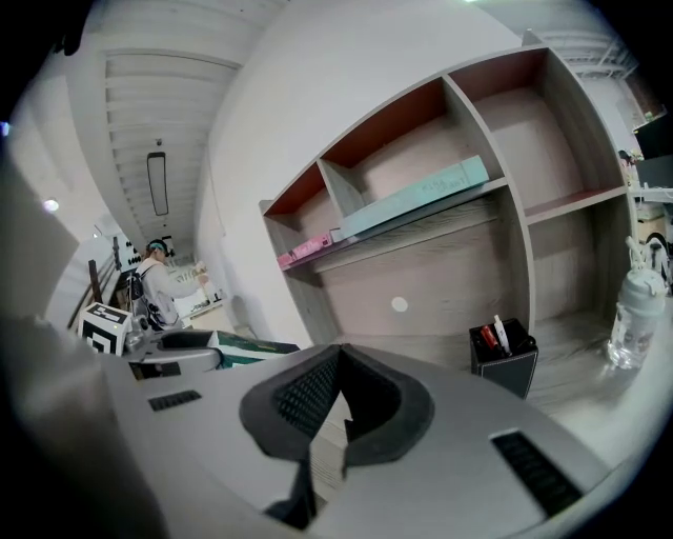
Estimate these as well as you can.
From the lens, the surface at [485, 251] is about 11.1 in away.
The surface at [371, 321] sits 21.0 in from the camera.
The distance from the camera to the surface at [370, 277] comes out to 19.2 in.
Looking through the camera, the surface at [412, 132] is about 11.7 in away.
